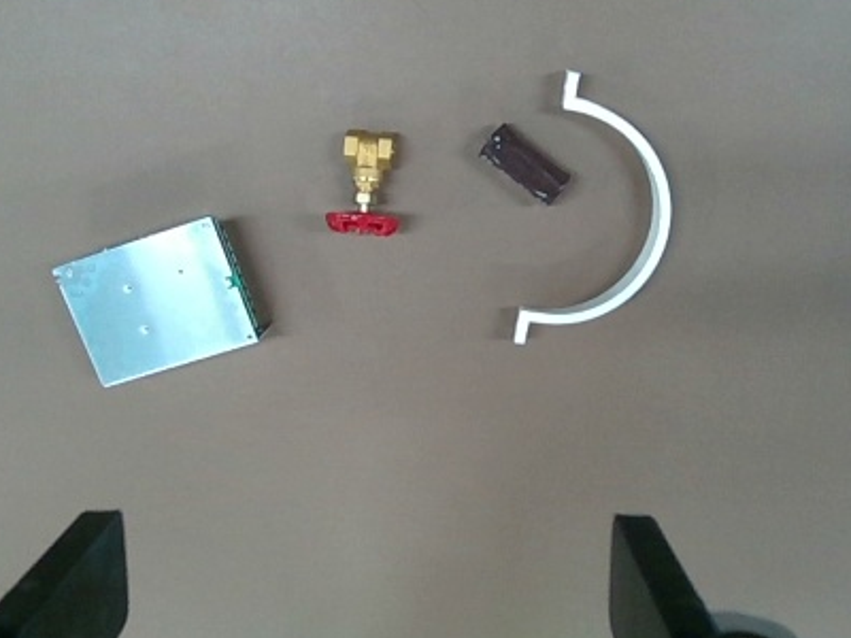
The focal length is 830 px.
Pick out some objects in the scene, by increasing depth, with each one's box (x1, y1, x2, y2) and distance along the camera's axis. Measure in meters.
brass valve: [343, 130, 396, 213], 0.582 m
white curved handle: [515, 70, 672, 345], 0.582 m
silver metal box: [53, 217, 264, 387], 0.603 m

